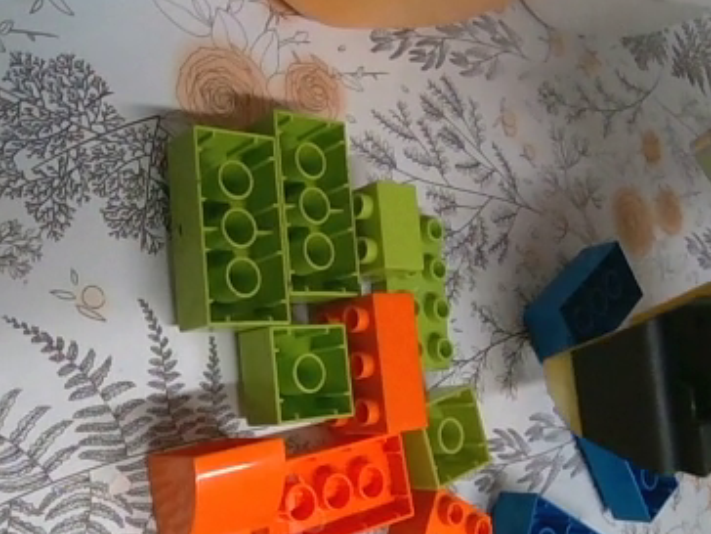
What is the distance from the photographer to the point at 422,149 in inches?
13.36

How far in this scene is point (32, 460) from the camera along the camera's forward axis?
0.676 ft

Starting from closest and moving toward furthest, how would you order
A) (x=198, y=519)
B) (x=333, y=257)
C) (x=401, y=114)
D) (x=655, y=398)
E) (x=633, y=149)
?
1. (x=198, y=519)
2. (x=333, y=257)
3. (x=655, y=398)
4. (x=401, y=114)
5. (x=633, y=149)

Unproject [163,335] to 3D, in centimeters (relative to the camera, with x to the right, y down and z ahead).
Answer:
(-6.2, 2.2, 24.1)

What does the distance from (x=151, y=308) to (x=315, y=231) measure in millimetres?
66

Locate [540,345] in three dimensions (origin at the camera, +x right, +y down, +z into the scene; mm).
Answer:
(83, 36, 357)

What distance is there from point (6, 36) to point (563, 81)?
0.952 feet

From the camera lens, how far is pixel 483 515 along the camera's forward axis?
29.2 cm

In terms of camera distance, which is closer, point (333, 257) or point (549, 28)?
point (333, 257)

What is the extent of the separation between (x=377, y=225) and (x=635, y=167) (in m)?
0.238

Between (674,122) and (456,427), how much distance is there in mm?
293

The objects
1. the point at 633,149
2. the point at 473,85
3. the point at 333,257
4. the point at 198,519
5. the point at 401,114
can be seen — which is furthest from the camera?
the point at 633,149

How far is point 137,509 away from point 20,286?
76 mm

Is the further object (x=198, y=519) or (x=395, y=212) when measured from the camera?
(x=395, y=212)

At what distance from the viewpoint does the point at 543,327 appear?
352 millimetres

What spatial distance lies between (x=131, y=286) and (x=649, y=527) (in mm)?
301

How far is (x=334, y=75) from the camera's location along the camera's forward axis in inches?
12.32

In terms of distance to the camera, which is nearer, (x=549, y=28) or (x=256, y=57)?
(x=256, y=57)

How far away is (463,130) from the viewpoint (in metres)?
0.360

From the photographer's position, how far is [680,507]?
42.0cm

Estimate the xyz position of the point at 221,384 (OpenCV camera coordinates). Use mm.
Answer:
(-45, 39, 252)

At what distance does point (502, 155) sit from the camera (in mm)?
375

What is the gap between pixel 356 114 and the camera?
0.317m
